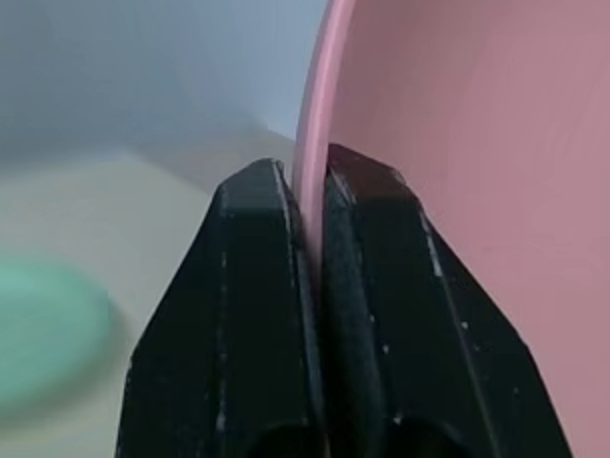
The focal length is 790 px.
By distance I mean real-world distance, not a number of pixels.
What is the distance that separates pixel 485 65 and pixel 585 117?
0.072ft

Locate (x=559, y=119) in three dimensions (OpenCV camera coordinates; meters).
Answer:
(0.042, -0.018, 0.134)

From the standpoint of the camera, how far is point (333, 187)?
0.081 m

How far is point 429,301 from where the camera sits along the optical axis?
0.070m

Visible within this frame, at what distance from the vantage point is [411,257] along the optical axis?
0.073 metres

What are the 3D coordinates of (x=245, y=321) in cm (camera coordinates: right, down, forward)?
(-0.5, 0.8, 6.7)

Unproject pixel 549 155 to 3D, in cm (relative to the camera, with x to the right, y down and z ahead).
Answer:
(4.0, -1.2, 13.3)

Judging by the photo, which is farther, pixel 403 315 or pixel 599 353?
pixel 599 353

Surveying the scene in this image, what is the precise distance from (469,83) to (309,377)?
74 millimetres

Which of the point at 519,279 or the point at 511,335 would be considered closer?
the point at 511,335

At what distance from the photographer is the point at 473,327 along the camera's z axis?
0.069 m

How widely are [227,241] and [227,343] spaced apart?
0.037 ft

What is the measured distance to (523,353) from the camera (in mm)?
69

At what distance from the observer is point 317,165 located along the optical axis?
8.4cm

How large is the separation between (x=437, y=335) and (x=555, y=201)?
0.073m

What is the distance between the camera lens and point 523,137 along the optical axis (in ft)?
0.429

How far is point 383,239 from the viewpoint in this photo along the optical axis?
0.243ft

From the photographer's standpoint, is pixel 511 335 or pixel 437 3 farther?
pixel 437 3

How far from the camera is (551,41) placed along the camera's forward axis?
13.2 centimetres

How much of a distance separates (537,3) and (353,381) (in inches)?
3.33

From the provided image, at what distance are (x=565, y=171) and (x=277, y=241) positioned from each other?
7.7 cm
